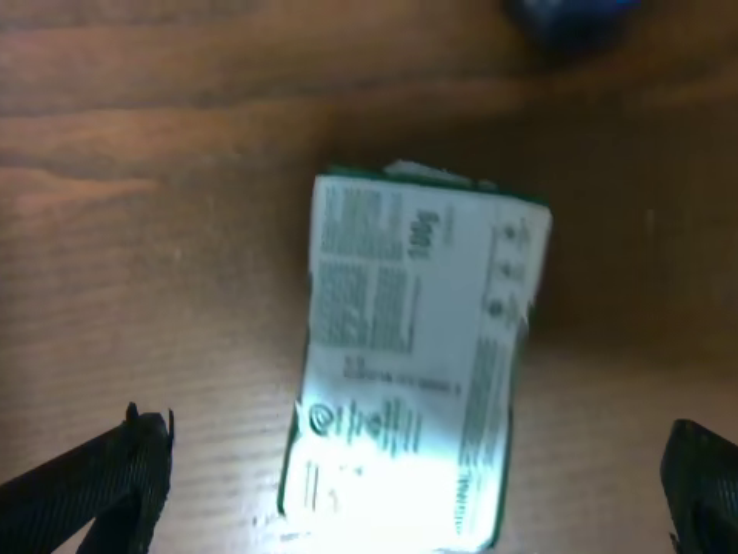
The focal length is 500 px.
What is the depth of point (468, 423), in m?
0.117
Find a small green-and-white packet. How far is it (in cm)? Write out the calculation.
Location: (412, 354)
Endpoints: (306, 349), (514, 373)
Apparent size = √((514 - 306)² + (373 - 349)²) = 209 px
Real size ≈ 4.9 cm
Depth = focal length · real size / apparent size = 500 · 4.9 / 209 = 11.7 cm
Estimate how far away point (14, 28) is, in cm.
14.6
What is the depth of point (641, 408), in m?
0.145
